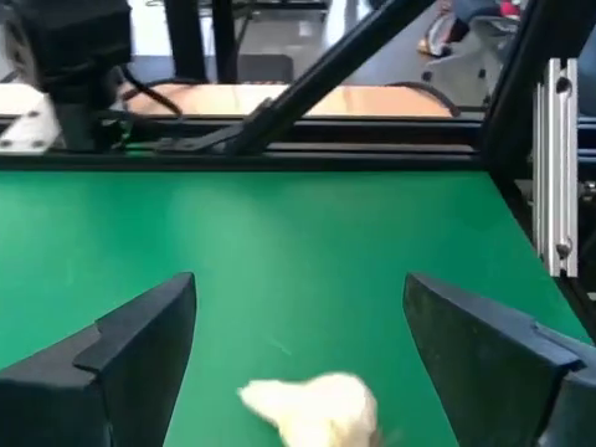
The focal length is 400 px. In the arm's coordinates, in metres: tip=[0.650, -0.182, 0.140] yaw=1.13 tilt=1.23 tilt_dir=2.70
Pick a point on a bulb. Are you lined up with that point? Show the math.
Bulb: at (313, 404)
Where the gripper would land if it went straight down: below the image
Error right in the image ≈ 0.011 m
Error up in the image ≈ 0.015 m
Image right, in the arm's axes = (cos(yaw), sin(yaw)) = (cos(1.13), sin(1.13)) = (0.427, 0.904)
Image up, in the arm's axes = (-sin(yaw), cos(yaw)) = (-0.904, 0.427)
Move = error right · image right + error up · image up = 0.011 · (0.427, 0.904) + 0.015 · (-0.904, 0.427) = (-0.009, 0.016) m
Goal = tip + move = (0.650, -0.182) + (-0.009, 0.016) = (0.641, -0.166) m
Distance to move = √((-0.009)² + 0.016²) = 0.018 m
Lined up (within 0.02 m)? 0.018 < 0.02, so yes
